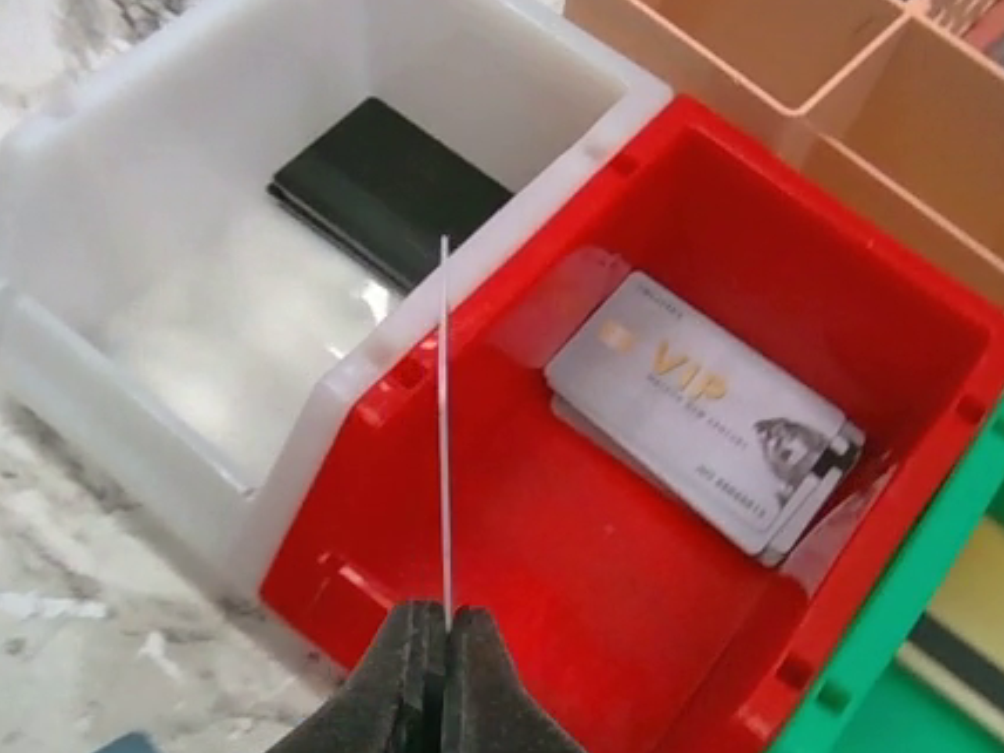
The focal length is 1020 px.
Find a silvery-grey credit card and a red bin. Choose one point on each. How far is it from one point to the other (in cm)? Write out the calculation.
Silvery-grey credit card: pixel (733, 432), depth ≈ 32.1 cm
Red bin: pixel (669, 639), depth ≈ 30.6 cm
Difference in the image plane ≈ 6.7 cm
Depth difference = 32.1 - 30.6 = 1.5 cm
Distance = sqrt(difference in the image plane^2 + depth difference^2) = sqrt(6.7^2 + 1.5^2) = 6.9 cm
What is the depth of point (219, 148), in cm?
31.9
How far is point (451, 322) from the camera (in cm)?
25.2
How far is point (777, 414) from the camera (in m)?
0.325
